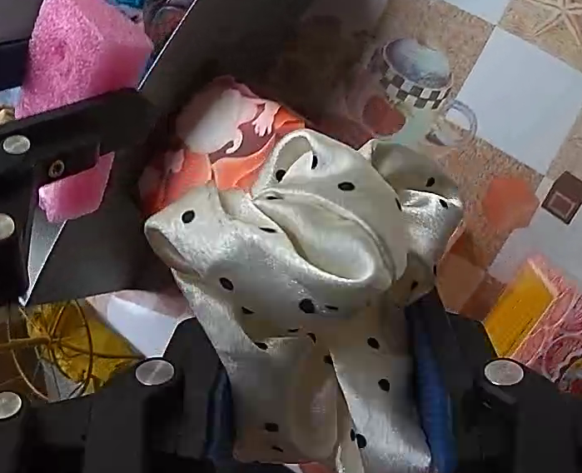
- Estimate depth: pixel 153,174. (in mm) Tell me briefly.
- The range from the camera to pixel 153,174 is 267 mm.
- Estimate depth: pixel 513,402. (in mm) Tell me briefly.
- The range from the camera to pixel 513,402 is 72 mm.
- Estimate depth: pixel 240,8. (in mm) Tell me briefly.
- The range from the camera to pixel 240,8 is 247 mm.
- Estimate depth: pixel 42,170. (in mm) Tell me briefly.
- The range from the camera to pixel 42,170 is 119 mm.
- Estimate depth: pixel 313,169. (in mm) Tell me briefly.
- The range from the camera to pixel 313,169 is 91 mm.
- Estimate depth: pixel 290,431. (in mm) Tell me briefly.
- The range from the camera to pixel 290,431 is 89 mm.
